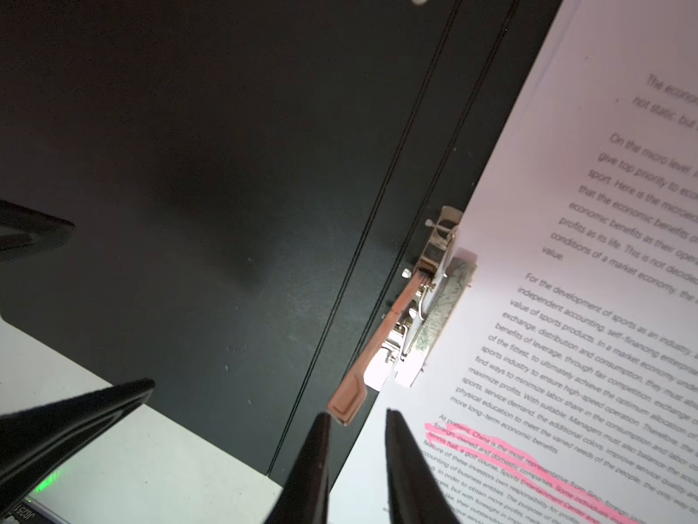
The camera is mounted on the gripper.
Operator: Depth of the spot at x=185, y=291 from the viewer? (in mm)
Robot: 179 millimeters
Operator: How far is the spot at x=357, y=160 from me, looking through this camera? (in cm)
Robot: 13.3 centimeters
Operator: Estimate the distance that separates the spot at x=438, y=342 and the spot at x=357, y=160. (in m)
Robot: 0.092 meters
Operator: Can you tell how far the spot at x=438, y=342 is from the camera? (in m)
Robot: 0.147 meters
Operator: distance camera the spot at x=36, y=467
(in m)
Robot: 0.113 meters
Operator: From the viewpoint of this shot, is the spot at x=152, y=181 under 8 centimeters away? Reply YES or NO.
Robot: NO
